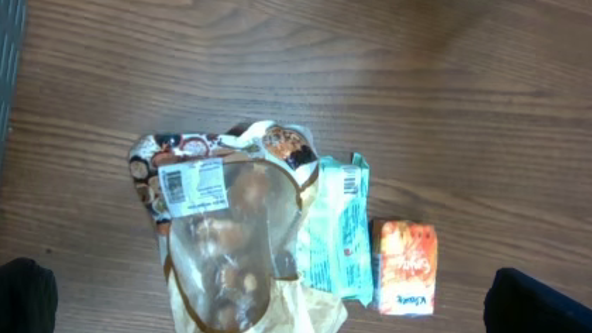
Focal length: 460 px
> would 0.4 m of forward travel leave the gripper short of the white barcode label at (x=190, y=181)
Nope
> Determine the left-right offset of the white barcode label at (x=190, y=181) from the fingertips. Use a full sentence.
The left/right displacement of the white barcode label at (x=190, y=181) relative to the tool tip is 0.057 m left.
> How far forward along the gripper's axis does the teal packet at (x=331, y=241) sit relative to the gripper's fingertips? Use a full sentence.
The fingertips would draw even with the teal packet at (x=331, y=241) after a forward move of 0.224 m.
> The teal packet at (x=331, y=241): left or right of the hand? Use a full sentence.
With the gripper as reference, the teal packet at (x=331, y=241) sits to the right.
